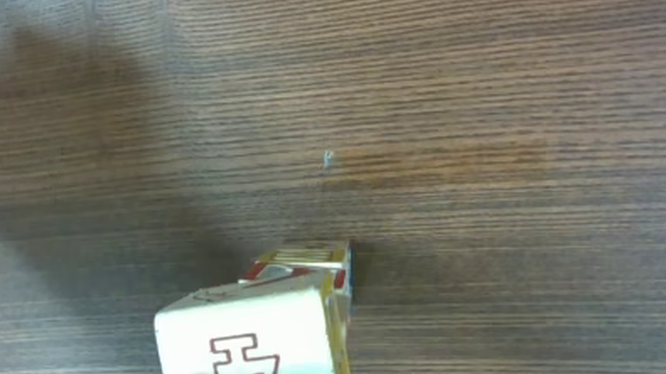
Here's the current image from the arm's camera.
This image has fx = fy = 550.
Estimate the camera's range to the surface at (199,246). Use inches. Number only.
9.6
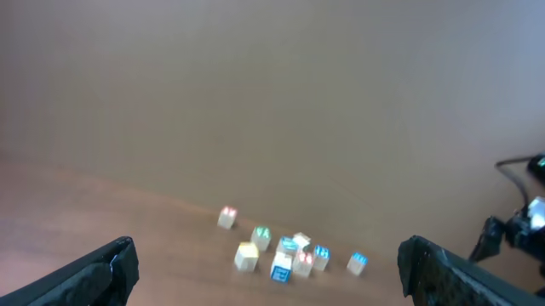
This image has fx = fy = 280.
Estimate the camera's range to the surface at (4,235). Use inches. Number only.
14.7
